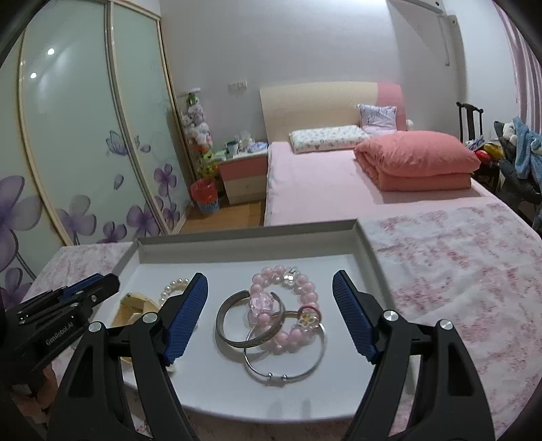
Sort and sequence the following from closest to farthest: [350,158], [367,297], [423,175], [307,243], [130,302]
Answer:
[367,297] → [130,302] → [307,243] → [423,175] → [350,158]

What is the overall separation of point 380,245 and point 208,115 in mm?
2098

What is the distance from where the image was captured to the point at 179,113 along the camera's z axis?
5.791 feet

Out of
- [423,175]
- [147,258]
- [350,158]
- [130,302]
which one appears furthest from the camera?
[350,158]

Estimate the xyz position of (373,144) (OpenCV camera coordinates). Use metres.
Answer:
(0.564, -0.418, 1.006)

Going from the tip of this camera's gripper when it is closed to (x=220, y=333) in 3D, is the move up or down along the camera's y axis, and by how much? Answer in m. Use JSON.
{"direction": "down", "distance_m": 0.068}

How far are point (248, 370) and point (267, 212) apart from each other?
85.9 centimetres

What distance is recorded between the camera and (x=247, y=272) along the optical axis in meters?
0.24

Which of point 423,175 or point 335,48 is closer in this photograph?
point 423,175

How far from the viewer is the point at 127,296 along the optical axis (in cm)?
17.7

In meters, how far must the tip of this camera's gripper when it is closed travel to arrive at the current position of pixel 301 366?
0.09

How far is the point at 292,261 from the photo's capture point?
24.8 centimetres

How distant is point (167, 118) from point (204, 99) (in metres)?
0.41

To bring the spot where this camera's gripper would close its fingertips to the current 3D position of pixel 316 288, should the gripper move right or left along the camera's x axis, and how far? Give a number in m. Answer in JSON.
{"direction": "right", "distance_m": 0.046}

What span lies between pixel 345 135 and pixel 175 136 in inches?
62.87

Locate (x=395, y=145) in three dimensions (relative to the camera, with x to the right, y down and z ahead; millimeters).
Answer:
(634, -384, 881)

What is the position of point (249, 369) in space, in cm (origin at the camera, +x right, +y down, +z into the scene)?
(-1.9, 12.6, 14.3)

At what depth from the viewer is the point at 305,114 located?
1782mm

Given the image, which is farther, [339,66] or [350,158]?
[339,66]

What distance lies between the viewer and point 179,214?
184.1cm

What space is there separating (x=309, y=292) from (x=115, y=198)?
1.36m

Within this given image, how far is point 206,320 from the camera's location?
193 millimetres

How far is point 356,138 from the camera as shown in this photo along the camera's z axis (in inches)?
58.27

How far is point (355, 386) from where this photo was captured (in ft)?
0.37

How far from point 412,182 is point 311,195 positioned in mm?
539

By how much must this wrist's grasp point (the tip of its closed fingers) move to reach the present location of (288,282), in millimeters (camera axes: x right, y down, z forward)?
(18, 31, 89)
